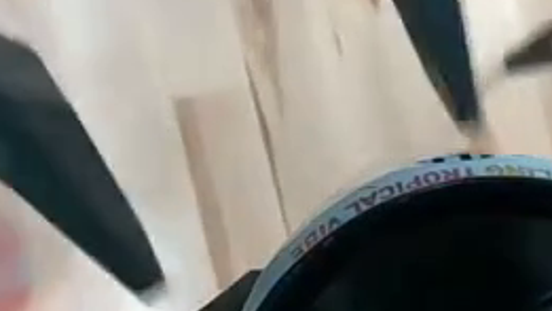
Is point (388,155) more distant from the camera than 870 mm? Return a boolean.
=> False
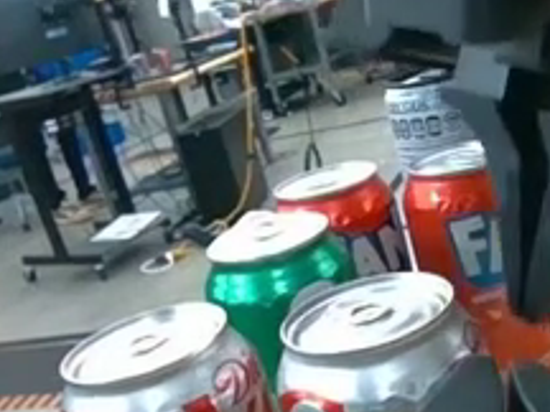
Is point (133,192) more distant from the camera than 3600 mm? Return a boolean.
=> True
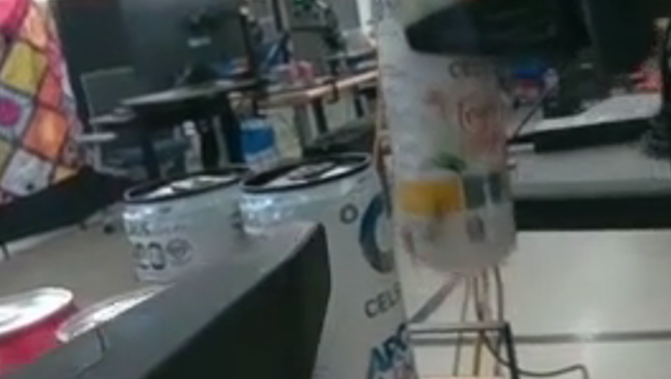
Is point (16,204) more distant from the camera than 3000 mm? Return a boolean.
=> True
